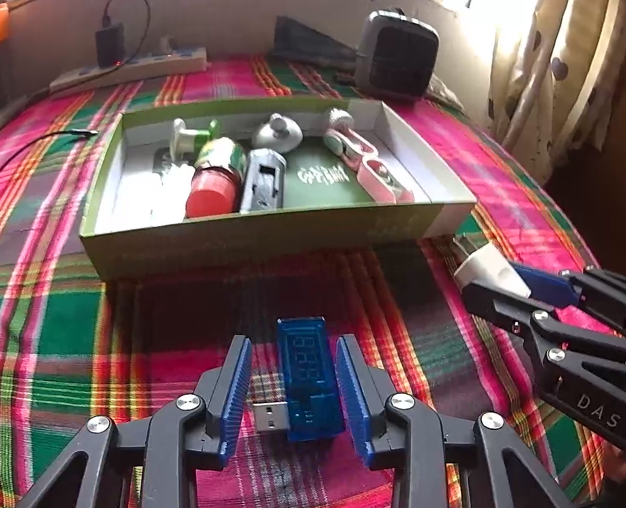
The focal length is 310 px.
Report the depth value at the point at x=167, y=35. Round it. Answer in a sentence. The point at x=167, y=35 sits 0.36m from the camera.
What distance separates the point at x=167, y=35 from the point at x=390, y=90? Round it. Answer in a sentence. Going straight from the point at x=167, y=35 to the point at x=390, y=90 covers 0.37m.
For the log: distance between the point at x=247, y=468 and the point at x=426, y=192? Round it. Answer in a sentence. The point at x=247, y=468 and the point at x=426, y=192 sit about 0.23m from each other.
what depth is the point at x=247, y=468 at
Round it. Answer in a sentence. The distance between the lens and the point at x=247, y=468 is 0.10m.
